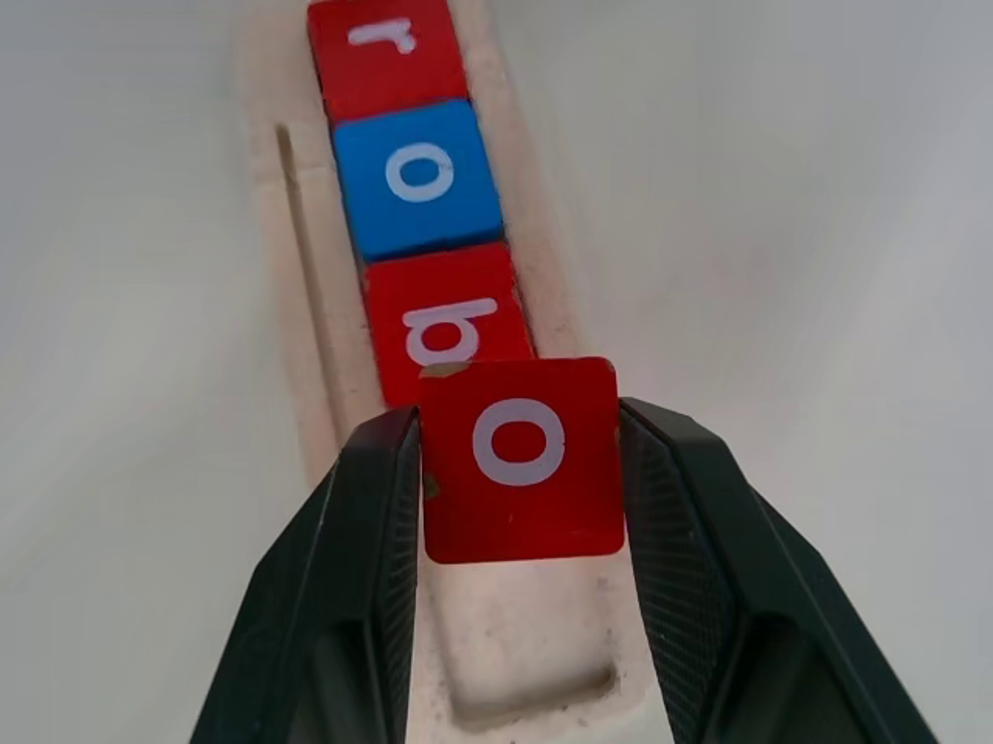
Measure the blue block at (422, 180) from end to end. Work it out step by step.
Real size ≈ 2.9 cm
Endpoints: (345, 197), (487, 167)
Size in the image = √((487 − 345)² + (197 − 167)²) = 145 px
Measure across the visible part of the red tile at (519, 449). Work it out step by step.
Real size ≈ 3.1 cm
Endpoints: (516, 362), (525, 559)
Size in the image = √((525 − 516)² + (559 − 362)²) = 197 px
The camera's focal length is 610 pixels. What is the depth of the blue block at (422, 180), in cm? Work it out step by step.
Depth = focal length × real size / size in the image = 610 × 2.9 / 145 = 12.2 cm
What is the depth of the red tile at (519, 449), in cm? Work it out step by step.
Depth = focal length × real size / size in the image = 610 × 3.1 / 197 = 9.6 cm
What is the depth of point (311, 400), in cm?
12.5
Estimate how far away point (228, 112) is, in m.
0.15
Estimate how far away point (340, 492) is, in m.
0.07
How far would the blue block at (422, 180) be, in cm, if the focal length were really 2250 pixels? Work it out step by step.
Depth = focal length × real size / size in the image = 2250 × 2.9 / 145 = 45.0 cm
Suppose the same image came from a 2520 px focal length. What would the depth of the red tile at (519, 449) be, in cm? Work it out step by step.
Depth = focal length × real size / size in the image = 2520 × 3.1 / 197 = 39.7 cm
